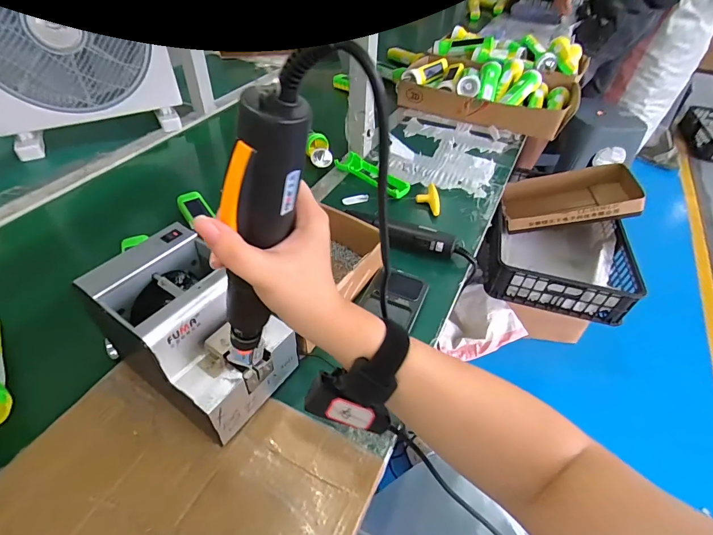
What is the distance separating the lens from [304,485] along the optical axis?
0.396 metres

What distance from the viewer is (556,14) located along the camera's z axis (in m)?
1.487

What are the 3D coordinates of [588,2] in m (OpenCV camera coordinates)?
(0.860, -0.982, 1.456)

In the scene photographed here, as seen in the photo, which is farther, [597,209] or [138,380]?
[597,209]

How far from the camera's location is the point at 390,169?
81.6 centimetres

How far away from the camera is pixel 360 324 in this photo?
286 mm

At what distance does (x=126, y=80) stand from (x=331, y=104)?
1.770ft

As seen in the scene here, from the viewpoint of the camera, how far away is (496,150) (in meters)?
0.886

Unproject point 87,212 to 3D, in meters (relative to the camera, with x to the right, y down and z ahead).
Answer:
(-0.650, -0.132, 0.947)

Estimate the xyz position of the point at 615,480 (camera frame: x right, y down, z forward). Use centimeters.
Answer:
(17.3, 14.3, 26.3)

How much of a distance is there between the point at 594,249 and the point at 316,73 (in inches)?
40.35

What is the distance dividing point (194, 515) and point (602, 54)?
183.5 centimetres

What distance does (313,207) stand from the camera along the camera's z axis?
0.857 feet

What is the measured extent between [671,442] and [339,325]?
4.773 ft

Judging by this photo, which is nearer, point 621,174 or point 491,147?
point 491,147

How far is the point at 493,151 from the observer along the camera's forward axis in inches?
34.87

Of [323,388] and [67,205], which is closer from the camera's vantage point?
[323,388]

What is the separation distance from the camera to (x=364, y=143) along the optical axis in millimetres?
835

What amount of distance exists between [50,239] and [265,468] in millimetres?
828

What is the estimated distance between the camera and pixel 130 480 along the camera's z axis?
39.5cm

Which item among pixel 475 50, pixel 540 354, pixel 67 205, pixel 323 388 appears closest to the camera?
pixel 323 388

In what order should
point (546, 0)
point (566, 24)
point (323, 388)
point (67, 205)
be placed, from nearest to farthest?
point (323, 388) → point (67, 205) → point (566, 24) → point (546, 0)

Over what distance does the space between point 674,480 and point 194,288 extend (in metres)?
1.545
